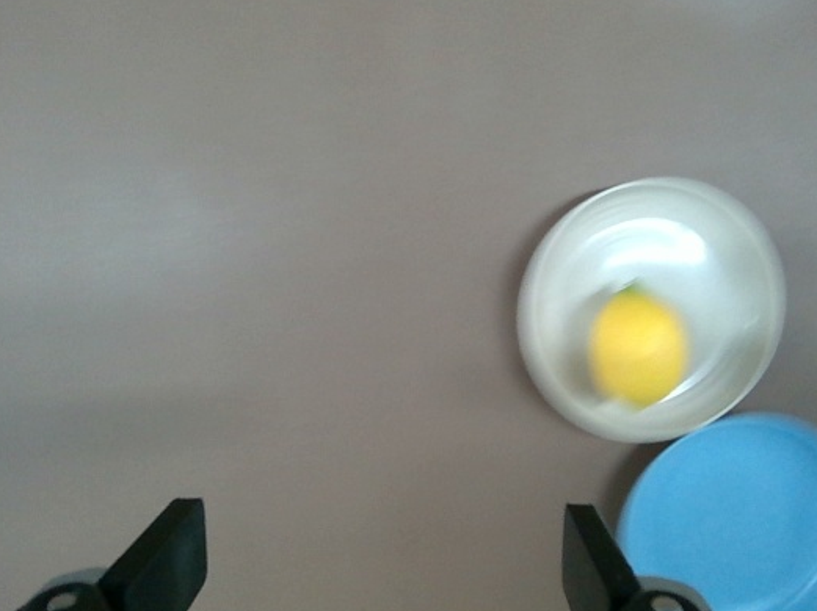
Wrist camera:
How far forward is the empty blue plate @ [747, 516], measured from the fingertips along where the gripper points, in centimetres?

32.3

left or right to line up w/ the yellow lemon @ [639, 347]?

right

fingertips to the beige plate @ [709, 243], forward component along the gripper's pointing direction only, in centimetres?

31.4

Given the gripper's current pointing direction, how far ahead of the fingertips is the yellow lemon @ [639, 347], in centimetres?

25.7

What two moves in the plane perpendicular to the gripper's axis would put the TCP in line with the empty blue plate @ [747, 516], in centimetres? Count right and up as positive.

[+27.7, -14.3]

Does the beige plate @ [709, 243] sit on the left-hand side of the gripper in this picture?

No.

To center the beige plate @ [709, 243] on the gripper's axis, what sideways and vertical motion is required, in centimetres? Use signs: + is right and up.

[+23.2, +8.1]

